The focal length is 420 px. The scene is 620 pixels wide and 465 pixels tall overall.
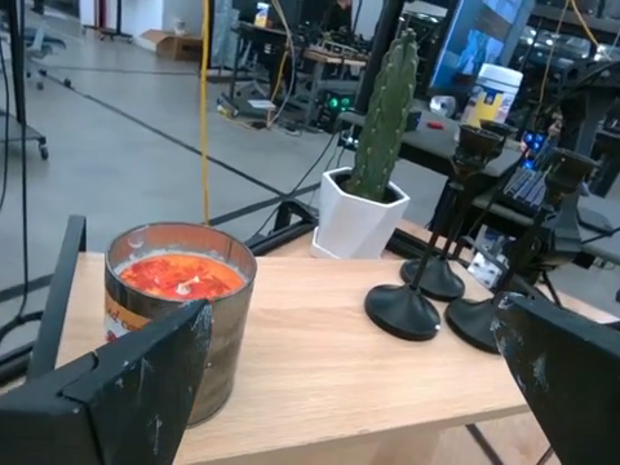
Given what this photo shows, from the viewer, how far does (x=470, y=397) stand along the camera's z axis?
0.30 metres

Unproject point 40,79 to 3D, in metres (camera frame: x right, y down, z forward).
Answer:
(-2.540, -1.443, 3.926)

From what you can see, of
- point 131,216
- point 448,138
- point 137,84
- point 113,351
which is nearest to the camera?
point 113,351

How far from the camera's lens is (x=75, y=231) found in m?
0.31

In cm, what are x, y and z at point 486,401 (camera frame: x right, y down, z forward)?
(12.9, 12.3, 30.1)

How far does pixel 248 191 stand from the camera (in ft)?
9.55

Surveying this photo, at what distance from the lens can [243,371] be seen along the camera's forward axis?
0.895 feet

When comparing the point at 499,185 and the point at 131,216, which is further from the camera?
the point at 131,216

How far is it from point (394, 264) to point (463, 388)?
0.17 m

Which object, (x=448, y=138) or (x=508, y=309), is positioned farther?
(x=448, y=138)

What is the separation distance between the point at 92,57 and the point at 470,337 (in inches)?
232.21

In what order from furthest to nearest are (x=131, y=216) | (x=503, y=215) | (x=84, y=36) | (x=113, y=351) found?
(x=84, y=36)
(x=131, y=216)
(x=503, y=215)
(x=113, y=351)

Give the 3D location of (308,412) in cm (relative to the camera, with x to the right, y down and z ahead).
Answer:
(-0.1, 11.1, 25.6)

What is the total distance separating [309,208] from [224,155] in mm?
2791

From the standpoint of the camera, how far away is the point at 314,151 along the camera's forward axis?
4.12 meters

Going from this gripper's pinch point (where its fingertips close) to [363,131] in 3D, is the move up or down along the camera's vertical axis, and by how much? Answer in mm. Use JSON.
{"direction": "up", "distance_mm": 174}

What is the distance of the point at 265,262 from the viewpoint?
15.48 inches

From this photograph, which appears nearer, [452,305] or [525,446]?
[452,305]

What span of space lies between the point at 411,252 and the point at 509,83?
1.942 ft

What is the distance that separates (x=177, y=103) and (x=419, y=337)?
446.8 centimetres

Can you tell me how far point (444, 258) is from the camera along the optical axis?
42.5 cm

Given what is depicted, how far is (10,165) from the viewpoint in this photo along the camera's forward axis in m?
2.44

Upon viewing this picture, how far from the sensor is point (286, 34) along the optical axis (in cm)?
407.7

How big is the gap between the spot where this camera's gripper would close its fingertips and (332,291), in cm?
27.1

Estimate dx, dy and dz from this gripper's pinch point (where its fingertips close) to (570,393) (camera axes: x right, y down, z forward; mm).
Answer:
(40, 11, -30)

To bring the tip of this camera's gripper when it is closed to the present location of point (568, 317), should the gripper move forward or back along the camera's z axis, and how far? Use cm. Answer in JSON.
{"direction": "back", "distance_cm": 2.1}

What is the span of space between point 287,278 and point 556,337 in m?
0.31
